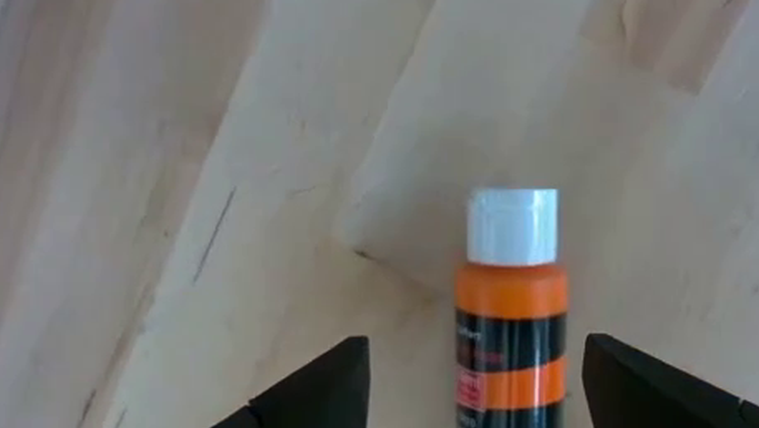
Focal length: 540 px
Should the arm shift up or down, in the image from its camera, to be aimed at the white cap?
The gripper should go up.
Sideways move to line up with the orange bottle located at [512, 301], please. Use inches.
Should be 0.4 in to the right.
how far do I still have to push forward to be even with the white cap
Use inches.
About 1.9 in along the axis.
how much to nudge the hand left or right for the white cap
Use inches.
From here, 0.4 in to the right.
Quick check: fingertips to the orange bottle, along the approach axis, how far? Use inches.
About 1.6 in along the axis.
